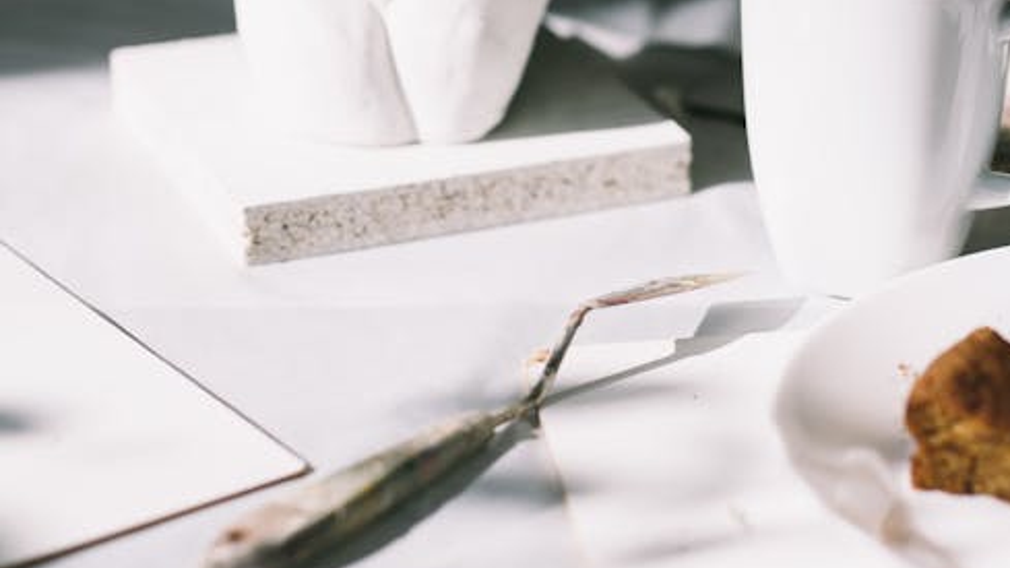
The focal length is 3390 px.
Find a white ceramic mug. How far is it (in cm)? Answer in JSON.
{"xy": [889, 83], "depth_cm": 83.2}
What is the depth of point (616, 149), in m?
0.93
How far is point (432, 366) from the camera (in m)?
0.84
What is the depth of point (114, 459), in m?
0.78
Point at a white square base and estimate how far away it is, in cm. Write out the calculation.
Position in the image: (393, 186)
Edges: (118, 116), (690, 158)
Size in the image = sqrt((690 - 118)^2 + (158 - 116)^2) = 574 px
Real size ≈ 15.6 cm
Depth = focal length * real size / size in the image = 3390 * 15.6 / 574 = 92.1 cm
